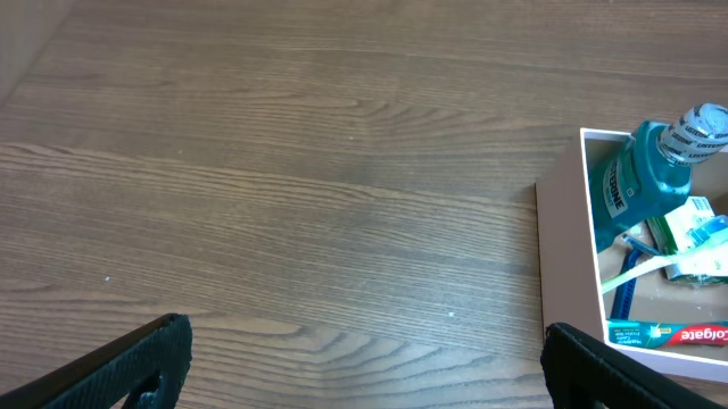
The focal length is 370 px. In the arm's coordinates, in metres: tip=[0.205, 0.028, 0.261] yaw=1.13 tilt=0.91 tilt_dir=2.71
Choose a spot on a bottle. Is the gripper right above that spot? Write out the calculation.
Bottle: pixel (640, 181)
Where the gripper would land: (365, 370)
Offset right in the picture ~ 0.209 m
Offset up in the picture ~ 0.131 m
Picture right, in the arm's axes = (cos(yaw), sin(yaw)) = (cos(1.13), sin(1.13)) = (0.427, 0.904)
Picture up, in the arm's axes = (-sin(yaw), cos(yaw)) = (-0.904, 0.427)
Move = offset right * picture right + offset up * picture up = 0.209 * (0.427, 0.904) + 0.131 * (-0.904, 0.427) = (-0.029, 0.245) m
Goal = tip + move = (0.205, 0.028) + (-0.029, 0.245) = (0.176, 0.273) m
Distance to move = sqrt((-0.029)**2 + 0.245**2) = 0.247 m
Lined up (within 0.02 m)? 0.247 >= 0.02, so no
